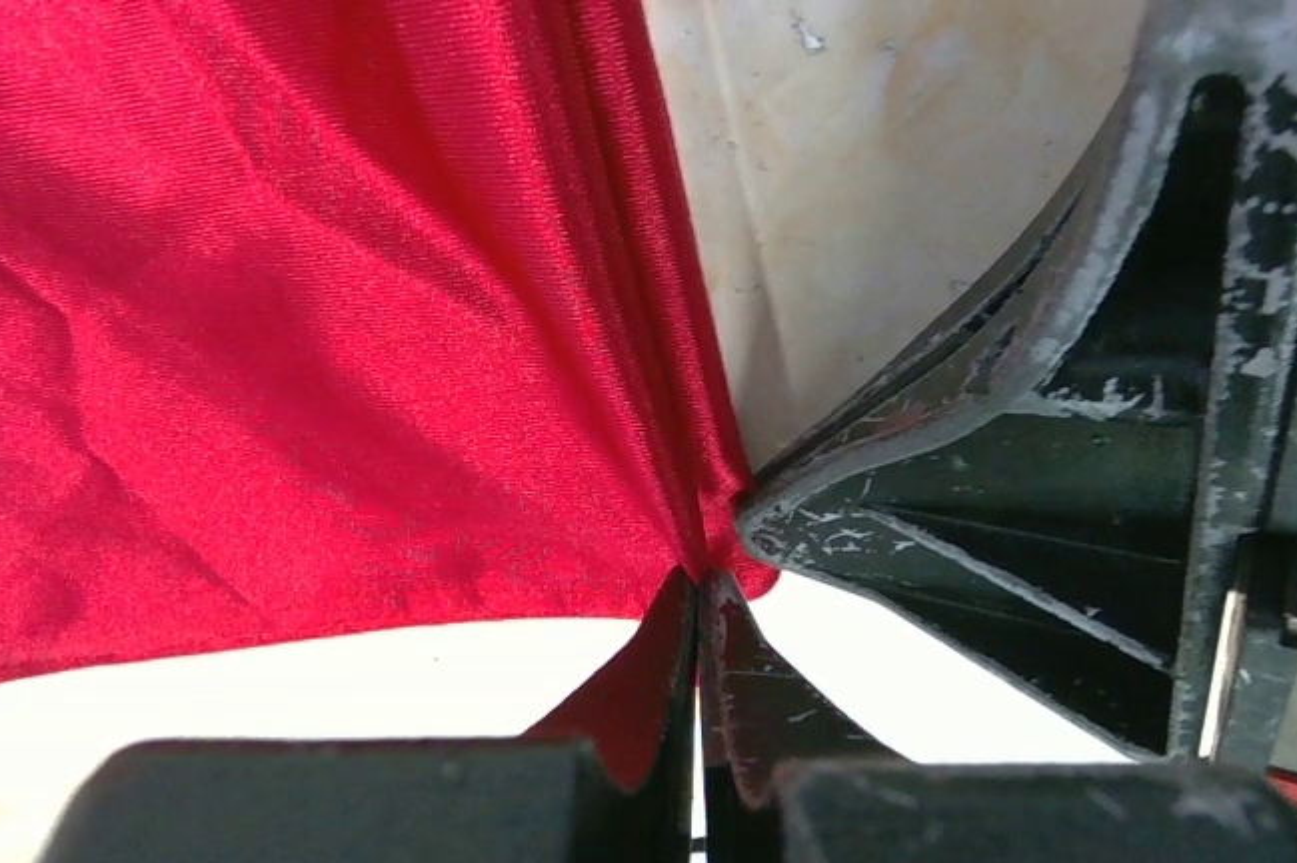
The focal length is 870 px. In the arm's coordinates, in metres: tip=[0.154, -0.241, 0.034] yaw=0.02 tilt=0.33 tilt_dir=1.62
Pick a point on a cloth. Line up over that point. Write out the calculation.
Cloth: pixel (284, 388)
Spot straight below the gripper: (702, 532)
Gap right in the image ~ -0.076 m
Gap up in the image ~ 0.027 m
Image right, in the arm's axes = (cos(yaw), sin(yaw)) = (cos(0.02), sin(0.02)) = (1.000, 0.020)
Image up, in the arm's axes = (-sin(yaw), cos(yaw)) = (-0.020, 1.000)
Move = gap right * image right + gap up * image up = -0.076 * (1.000, 0.020) + 0.027 * (-0.020, 1.000) = (-0.077, 0.025) m
Target = tip + move = (0.154, -0.241) + (-0.077, 0.025) = (0.077, -0.216) m
Distance to move = sqrt((-0.077)**2 + 0.025**2) = 0.081 m
Lined up already (within 0.02 m)? 0.081 >= 0.02, so no
